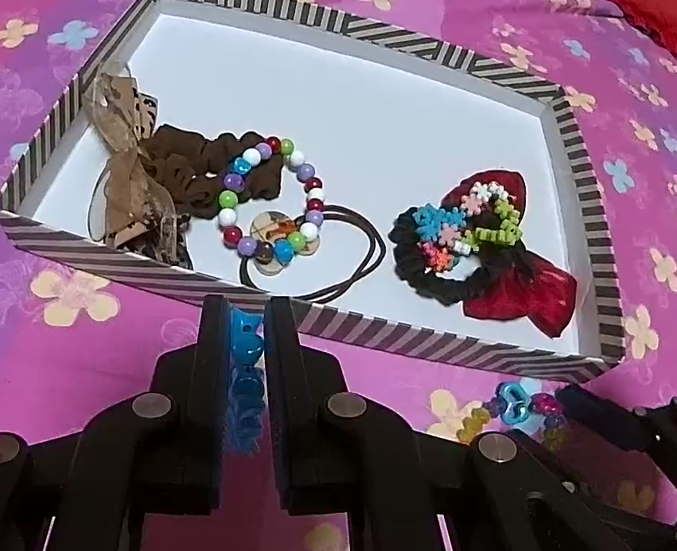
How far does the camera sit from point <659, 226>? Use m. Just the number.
0.359
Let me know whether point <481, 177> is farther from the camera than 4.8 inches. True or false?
true
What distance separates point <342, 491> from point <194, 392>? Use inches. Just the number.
1.3
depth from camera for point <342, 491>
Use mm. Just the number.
75
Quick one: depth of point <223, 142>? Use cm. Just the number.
24.9
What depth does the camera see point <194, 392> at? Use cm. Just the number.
8.7
